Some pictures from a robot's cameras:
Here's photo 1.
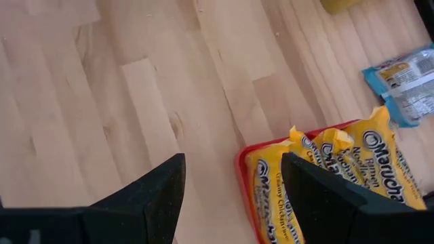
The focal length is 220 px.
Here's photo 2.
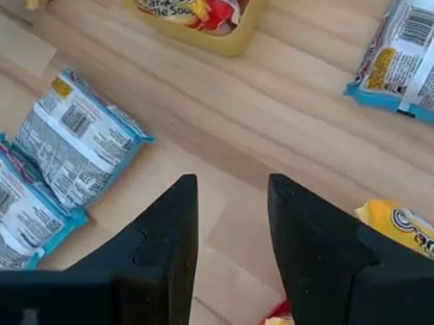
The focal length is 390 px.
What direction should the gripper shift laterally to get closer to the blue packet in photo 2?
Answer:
left
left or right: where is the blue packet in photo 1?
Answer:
right
